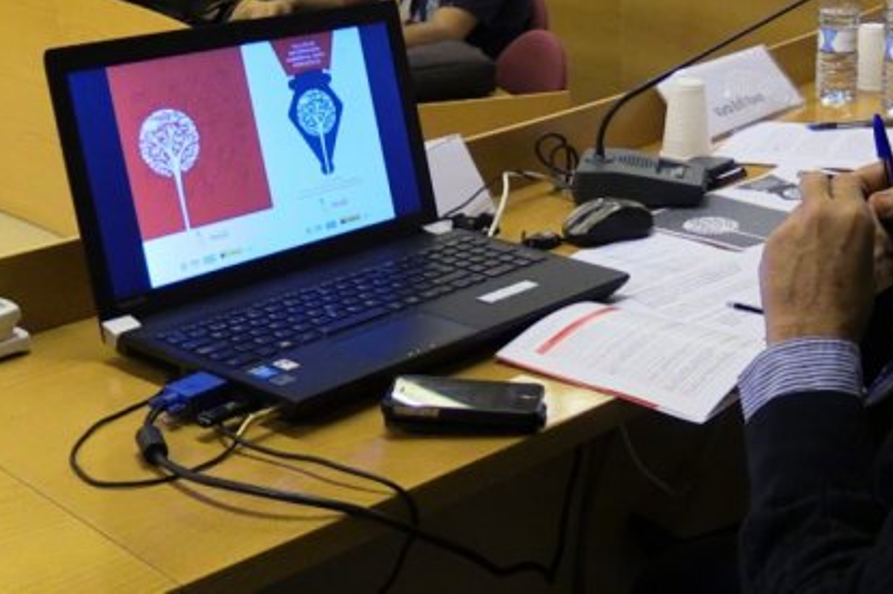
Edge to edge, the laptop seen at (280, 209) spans 41 centimeters.
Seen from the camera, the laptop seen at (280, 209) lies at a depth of 171 centimeters.
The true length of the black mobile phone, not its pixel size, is 12 centimeters.
